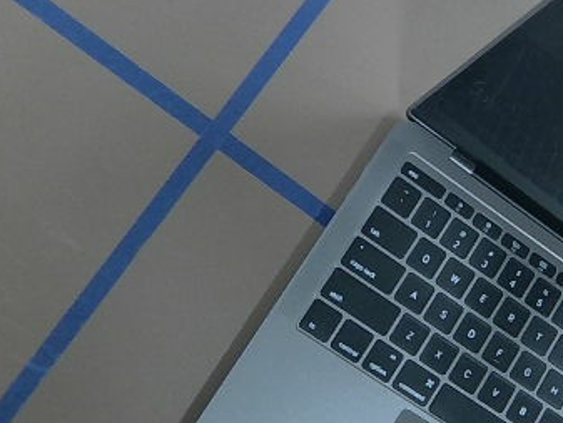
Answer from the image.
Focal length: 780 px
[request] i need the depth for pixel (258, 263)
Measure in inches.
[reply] 15.4 inches
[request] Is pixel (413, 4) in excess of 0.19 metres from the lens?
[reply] yes
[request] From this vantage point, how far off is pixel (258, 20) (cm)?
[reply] 39.1 centimetres
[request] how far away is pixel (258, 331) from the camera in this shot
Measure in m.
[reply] 0.385 metres
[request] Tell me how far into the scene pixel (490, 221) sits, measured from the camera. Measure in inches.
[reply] 15.8 inches
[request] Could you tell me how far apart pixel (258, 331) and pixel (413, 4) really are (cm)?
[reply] 18.7 centimetres
